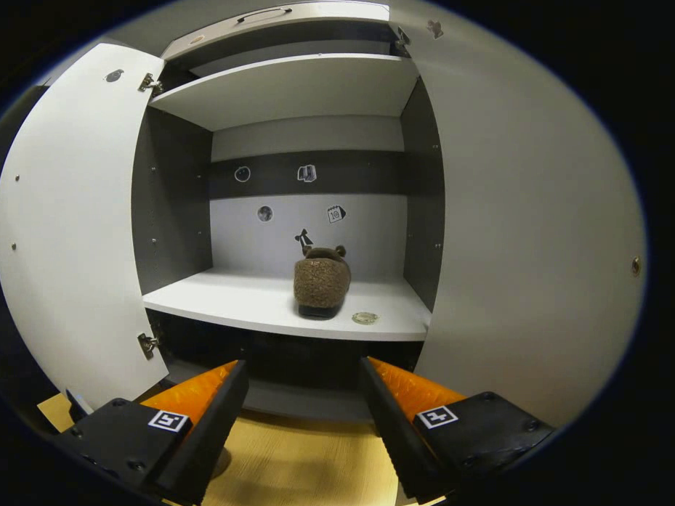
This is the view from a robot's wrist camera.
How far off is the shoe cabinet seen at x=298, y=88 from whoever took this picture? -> 343mm.
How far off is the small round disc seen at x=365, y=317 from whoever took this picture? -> 309mm.
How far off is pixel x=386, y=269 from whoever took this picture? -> 525mm.
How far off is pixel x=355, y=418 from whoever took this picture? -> 292mm.
